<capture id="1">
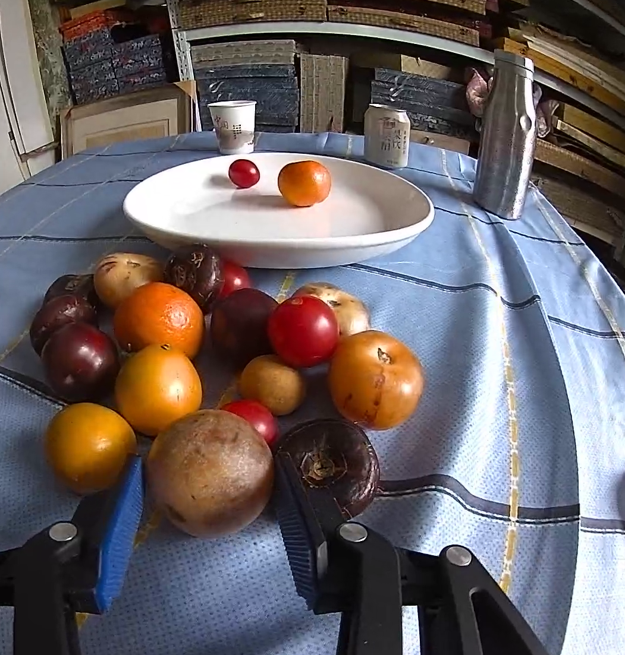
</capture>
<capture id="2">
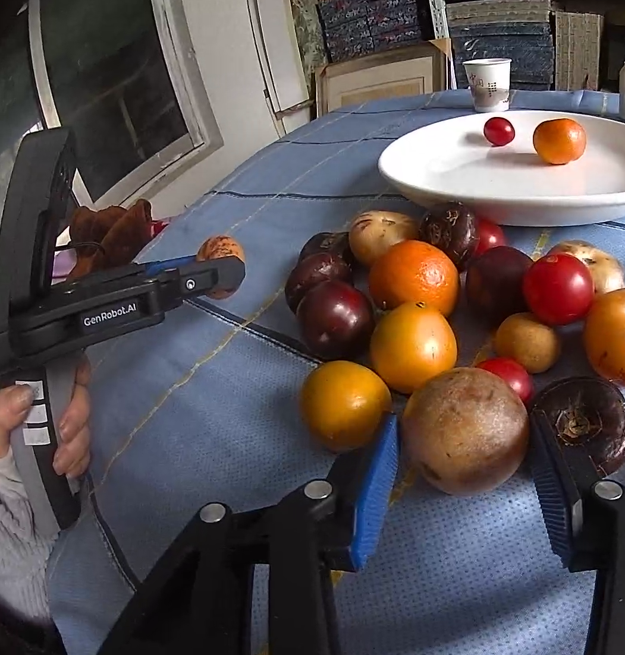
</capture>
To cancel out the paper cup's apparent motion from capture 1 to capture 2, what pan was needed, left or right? Right
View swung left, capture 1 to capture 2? Yes
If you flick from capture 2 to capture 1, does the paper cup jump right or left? Left
